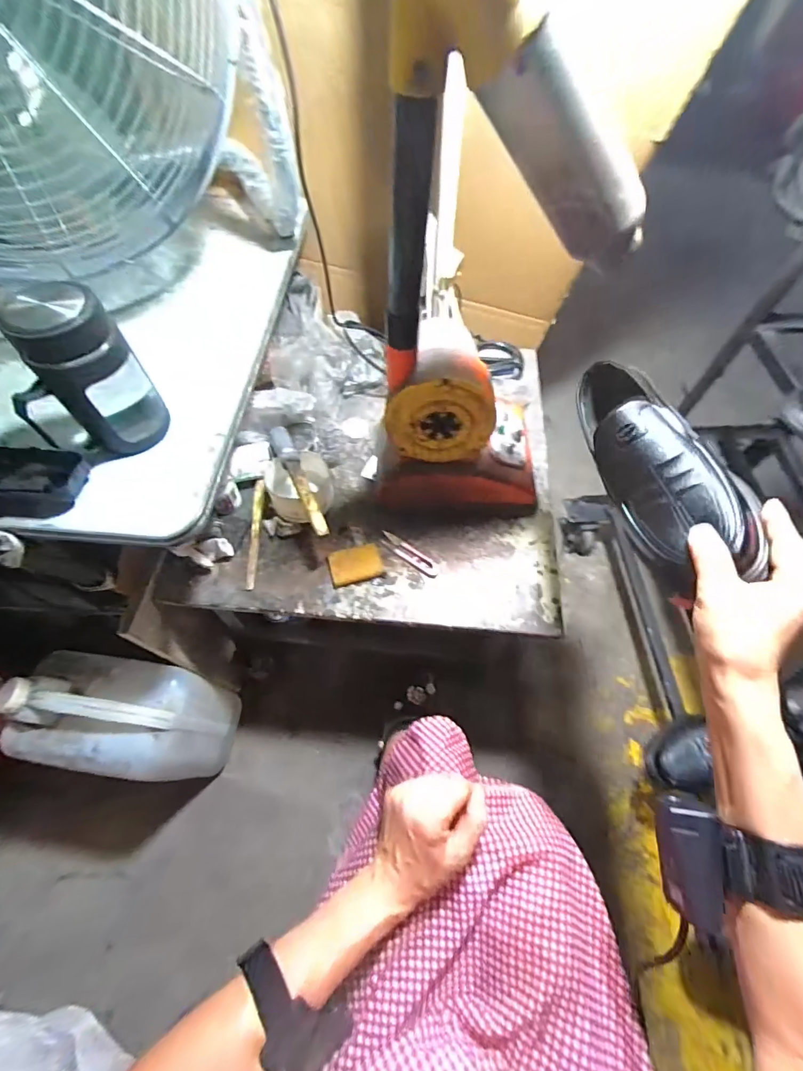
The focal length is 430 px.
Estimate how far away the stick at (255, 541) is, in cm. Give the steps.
Opposite edges: (261, 479), (250, 591)
Physical size ~ 16.0 cm
Size in the image = sqrt((261 - 250)**2 + (591 - 479)**2) = 113 px
Depth = focal length * physical size / size in the image = 430 * 16.0 / 113 = 60.9 cm
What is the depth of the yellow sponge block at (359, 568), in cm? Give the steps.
Opposite edges: (329, 572), (381, 558)
Physical size ~ 7.5 cm
Size in the image = sqrt((381 - 329)**2 + (572 - 558)**2) = 54 px
Depth = focal length * physical size / size in the image = 430 * 7.5 / 54 = 59.7 cm
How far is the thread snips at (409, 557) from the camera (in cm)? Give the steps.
Opposite edges: (381, 534), (437, 575)
Physical size ~ 9.7 cm
Size in the image = sqrt((437 - 381)**2 + (575 - 534)**2) = 69 px
Depth = focal length * physical size / size in the image = 430 * 9.7 / 69 = 60.4 cm
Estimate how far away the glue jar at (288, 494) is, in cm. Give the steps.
Opposite edges: (301, 451), (301, 524)
Physical size ~ 10.5 cm
Size in the image = 524 - 451 = 73 px
Depth = focal length * physical size / size in the image = 430 * 10.5 / 73 = 61.8 cm
